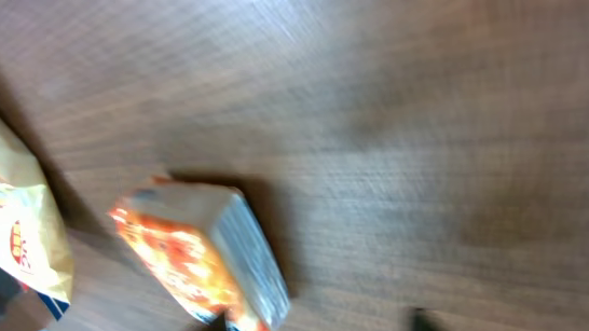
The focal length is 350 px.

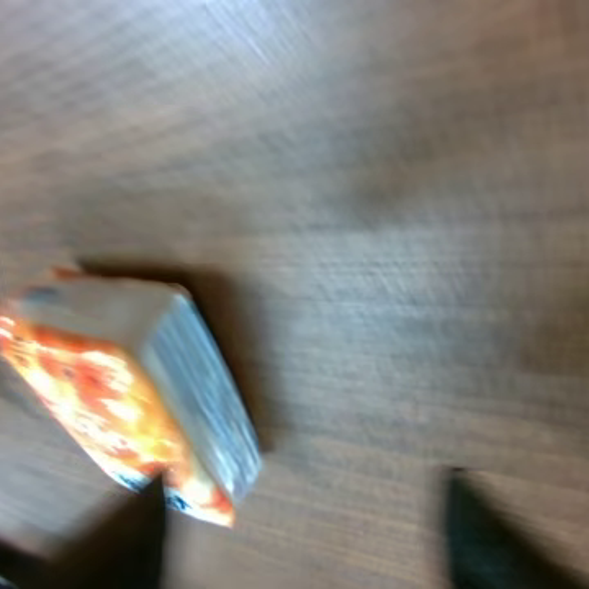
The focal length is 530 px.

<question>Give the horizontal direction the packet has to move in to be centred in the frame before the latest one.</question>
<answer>Right</answer>
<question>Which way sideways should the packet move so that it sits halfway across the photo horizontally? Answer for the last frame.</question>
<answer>Right</answer>
